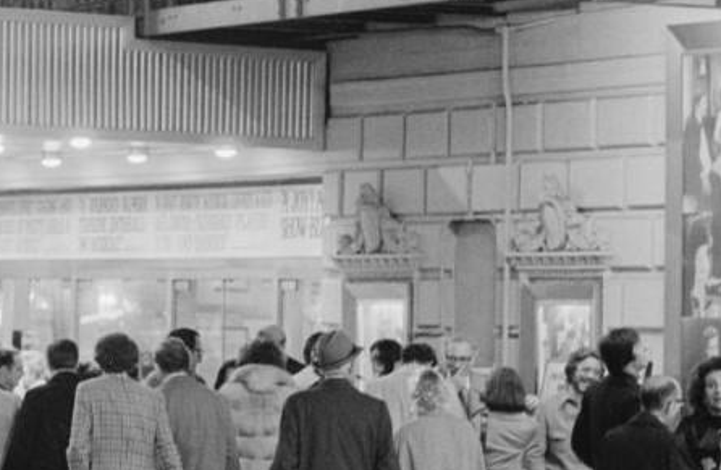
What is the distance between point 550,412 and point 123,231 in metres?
8.93

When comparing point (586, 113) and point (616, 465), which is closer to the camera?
point (616, 465)

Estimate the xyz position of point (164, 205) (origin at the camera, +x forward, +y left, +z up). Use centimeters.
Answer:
(2615, 183, 27)

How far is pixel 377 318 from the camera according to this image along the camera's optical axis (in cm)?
2309

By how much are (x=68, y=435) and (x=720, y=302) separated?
15.2 feet

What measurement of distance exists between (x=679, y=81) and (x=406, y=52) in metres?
3.68

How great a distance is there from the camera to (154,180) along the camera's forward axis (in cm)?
2607

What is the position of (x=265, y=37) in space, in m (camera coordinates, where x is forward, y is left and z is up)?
(23.56, 0.79, 1.66)

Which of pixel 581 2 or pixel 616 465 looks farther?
pixel 581 2

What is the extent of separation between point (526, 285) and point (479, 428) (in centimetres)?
368

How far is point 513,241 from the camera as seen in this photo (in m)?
21.4

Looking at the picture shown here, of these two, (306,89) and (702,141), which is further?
(306,89)

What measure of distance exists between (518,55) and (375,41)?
2.06 metres

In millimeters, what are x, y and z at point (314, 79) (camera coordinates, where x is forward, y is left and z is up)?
(23721, 389, 1311)

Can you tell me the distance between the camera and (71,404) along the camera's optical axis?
17.8m

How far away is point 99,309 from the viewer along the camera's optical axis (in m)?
27.0

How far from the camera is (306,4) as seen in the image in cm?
2196

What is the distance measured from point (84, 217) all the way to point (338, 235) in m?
4.58

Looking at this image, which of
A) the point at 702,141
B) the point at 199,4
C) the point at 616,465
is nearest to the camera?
the point at 616,465

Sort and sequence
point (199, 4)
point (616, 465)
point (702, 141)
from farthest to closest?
point (199, 4), point (702, 141), point (616, 465)

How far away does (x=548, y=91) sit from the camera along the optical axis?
21167 millimetres

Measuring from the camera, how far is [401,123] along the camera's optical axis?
896 inches

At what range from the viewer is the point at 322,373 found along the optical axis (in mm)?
15294
